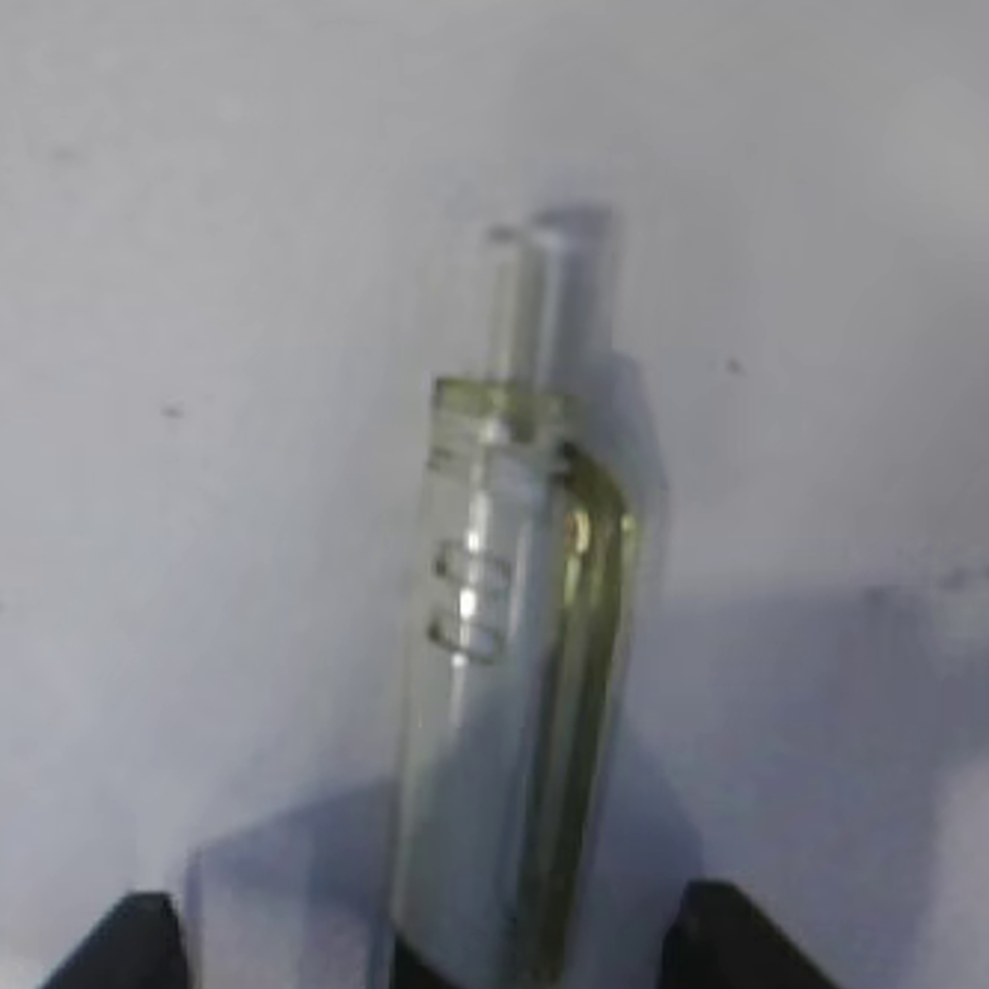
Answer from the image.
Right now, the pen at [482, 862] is 1.4 centimetres from the gripper tips.
